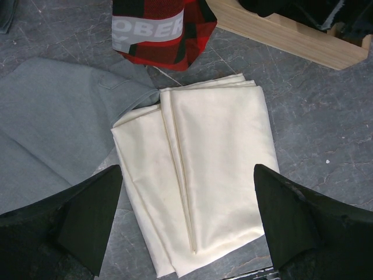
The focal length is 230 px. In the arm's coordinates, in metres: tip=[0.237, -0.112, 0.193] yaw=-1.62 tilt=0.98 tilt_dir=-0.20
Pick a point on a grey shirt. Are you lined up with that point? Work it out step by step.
Grey shirt: pixel (53, 116)
Going straight down, the gripper lands at: (160, 164)
Error right in the picture ≈ -0.139 m
Error up in the picture ≈ 0.062 m
Picture right, in the arm's axes = (cos(yaw), sin(yaw)) = (cos(-1.62), sin(-1.62)) = (-0.049, -0.999)
Picture up, in the arm's axes = (-sin(yaw), cos(yaw)) = (0.999, -0.049)
Move = error right × picture right + error up × picture up = -0.139 × (-0.049, -0.999) + 0.062 × (0.999, -0.049) = (0.069, 0.136) m
New position = tip + move = (0.237, -0.112) + (0.069, 0.136) = (0.306, 0.024) m
Distance to move = √(0.069² + 0.136²) = 0.153 m
Lined up (within 0.02 m)? 0.153 ≥ 0.02, so no
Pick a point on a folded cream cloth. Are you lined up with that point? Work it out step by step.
Folded cream cloth: pixel (224, 129)
Going straight down, the gripper lands at: (160, 164)
Error right in the picture ≈ 0.092 m
Error up in the picture ≈ 0.050 m
Picture right, in the arm's axes = (cos(yaw), sin(yaw)) = (cos(-1.62), sin(-1.62)) = (-0.049, -0.999)
Picture up, in the arm's axes = (-sin(yaw), cos(yaw)) = (0.999, -0.049)
Move = error right × picture right + error up × picture up = 0.092 × (-0.049, -0.999) + 0.050 × (0.999, -0.049) = (0.045, -0.094) m
New position = tip + move = (0.237, -0.112) + (0.045, -0.094) = (0.282, -0.206) m
Distance to move = √(0.045² + (-0.094)²) = 0.104 m
Lined up (within 0.02 m)? 0.104 ≥ 0.02, so no
